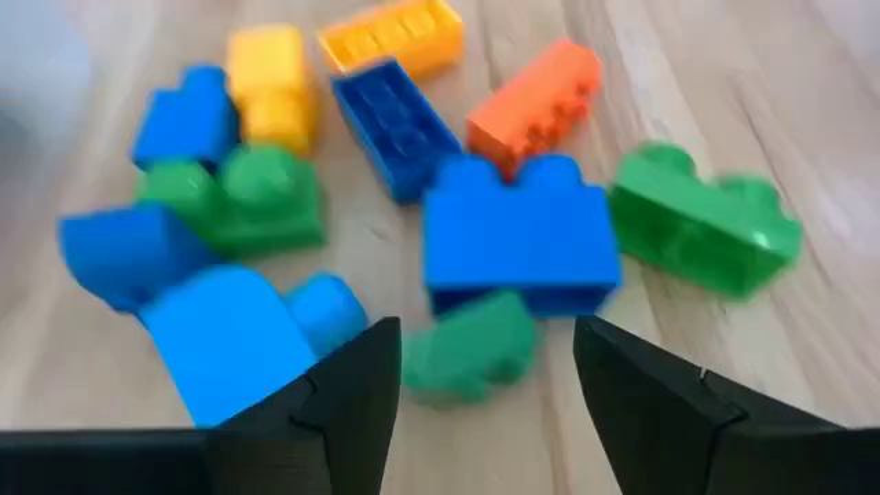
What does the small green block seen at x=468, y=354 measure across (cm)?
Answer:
~2.9 cm
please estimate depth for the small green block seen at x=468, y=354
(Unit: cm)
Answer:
~14.2 cm
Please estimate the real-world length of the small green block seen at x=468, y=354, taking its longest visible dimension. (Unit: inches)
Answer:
~1.8 in
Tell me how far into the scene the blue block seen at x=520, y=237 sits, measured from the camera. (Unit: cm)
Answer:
~15.8 cm
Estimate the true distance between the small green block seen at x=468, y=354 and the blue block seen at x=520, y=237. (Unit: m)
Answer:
~0.045 m
